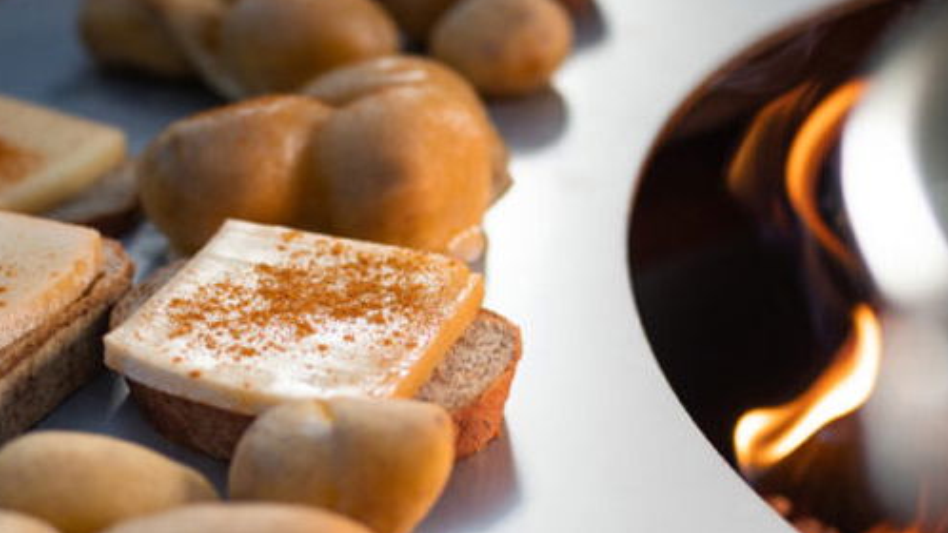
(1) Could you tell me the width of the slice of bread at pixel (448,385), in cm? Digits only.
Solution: 9.3
